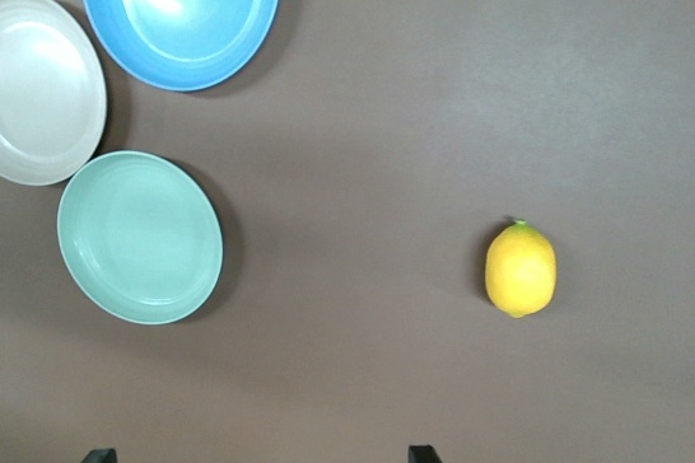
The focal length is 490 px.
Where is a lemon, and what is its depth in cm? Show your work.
Location: (521, 265)
Opposite edges: (520, 220), (520, 316)
Size in the image = 316 − 220 = 96 px
Actual size ≈ 8.9 cm
Distance from the camera = focal length × actual size ÷ size in the image = 490 × 8.9 ÷ 96 = 45.4 cm
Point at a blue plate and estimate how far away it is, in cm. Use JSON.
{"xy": [182, 27], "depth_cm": 48.3}
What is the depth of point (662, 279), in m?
0.471
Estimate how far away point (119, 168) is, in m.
0.538
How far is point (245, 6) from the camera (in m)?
0.464
